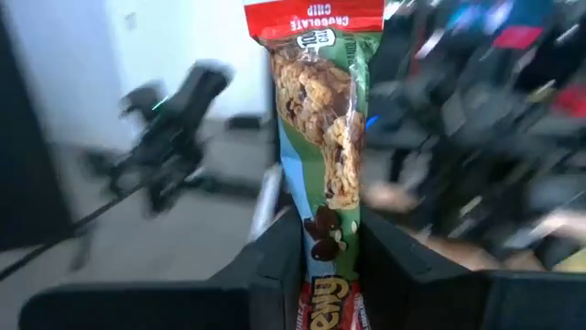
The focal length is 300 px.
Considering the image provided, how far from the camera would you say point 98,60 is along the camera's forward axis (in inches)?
98.72

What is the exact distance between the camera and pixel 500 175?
42.3 centimetres

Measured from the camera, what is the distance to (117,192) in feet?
1.864

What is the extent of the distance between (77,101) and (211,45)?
136.1cm

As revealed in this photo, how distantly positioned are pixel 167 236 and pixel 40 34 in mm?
2097

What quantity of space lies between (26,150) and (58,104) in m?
1.527

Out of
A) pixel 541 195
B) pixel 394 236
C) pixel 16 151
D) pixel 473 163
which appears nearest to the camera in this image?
pixel 394 236

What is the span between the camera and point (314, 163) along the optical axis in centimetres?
8.1

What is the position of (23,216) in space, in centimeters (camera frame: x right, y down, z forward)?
(-143.4, 26.4, 154.4)

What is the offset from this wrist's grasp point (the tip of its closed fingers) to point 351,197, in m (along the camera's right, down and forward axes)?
(0.004, -0.010, -0.029)

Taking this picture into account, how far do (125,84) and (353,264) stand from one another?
122.33 inches

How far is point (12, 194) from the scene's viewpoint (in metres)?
1.483

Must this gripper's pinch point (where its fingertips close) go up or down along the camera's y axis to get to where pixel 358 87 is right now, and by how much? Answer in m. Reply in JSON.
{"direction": "up", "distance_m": 0.039}

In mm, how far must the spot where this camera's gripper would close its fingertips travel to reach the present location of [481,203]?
420

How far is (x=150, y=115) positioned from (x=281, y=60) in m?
0.555

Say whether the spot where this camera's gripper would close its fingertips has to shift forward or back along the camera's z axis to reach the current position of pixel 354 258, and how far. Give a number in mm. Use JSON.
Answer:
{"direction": "back", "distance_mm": 25}

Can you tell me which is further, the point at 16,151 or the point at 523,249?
the point at 16,151

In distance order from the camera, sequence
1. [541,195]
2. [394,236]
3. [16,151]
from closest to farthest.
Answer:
1. [394,236]
2. [541,195]
3. [16,151]

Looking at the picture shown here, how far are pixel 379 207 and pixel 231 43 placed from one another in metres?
3.066

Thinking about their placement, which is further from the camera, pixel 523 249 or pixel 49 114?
pixel 49 114

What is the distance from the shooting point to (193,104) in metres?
0.676

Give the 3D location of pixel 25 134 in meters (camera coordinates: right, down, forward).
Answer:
(-1.329, -0.158, 1.440)

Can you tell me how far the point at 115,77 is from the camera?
257.4cm

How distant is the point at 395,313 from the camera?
66 mm

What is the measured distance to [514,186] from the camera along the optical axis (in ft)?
1.300

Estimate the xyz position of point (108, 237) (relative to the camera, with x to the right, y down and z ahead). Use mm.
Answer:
(-1079, 410, 1693)

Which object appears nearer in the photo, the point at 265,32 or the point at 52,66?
the point at 265,32
